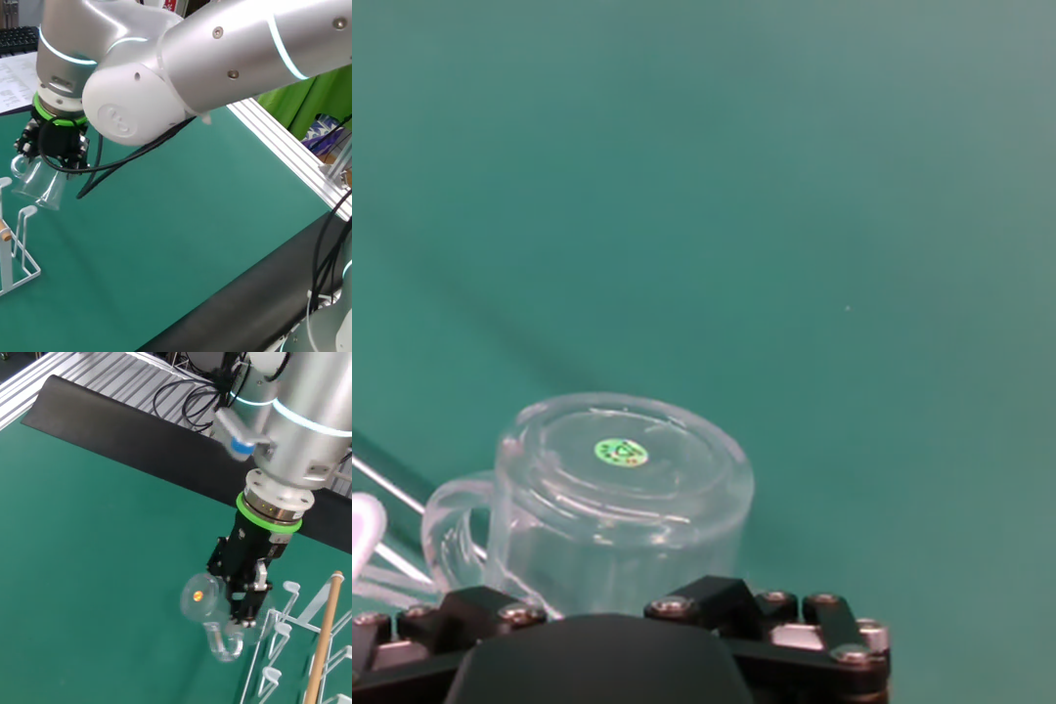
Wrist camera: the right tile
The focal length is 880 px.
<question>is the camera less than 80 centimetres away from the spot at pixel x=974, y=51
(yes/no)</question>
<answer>Yes.</answer>
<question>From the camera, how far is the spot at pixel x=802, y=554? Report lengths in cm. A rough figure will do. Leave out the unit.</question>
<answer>41</answer>
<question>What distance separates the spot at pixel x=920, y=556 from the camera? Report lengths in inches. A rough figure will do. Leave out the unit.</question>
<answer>16</answer>
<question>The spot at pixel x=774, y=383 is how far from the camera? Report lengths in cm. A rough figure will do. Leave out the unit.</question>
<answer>44</answer>
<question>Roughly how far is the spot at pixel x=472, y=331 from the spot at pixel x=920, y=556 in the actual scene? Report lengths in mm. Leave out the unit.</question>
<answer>243</answer>
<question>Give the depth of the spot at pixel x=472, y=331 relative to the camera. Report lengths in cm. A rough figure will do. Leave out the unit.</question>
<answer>45</answer>
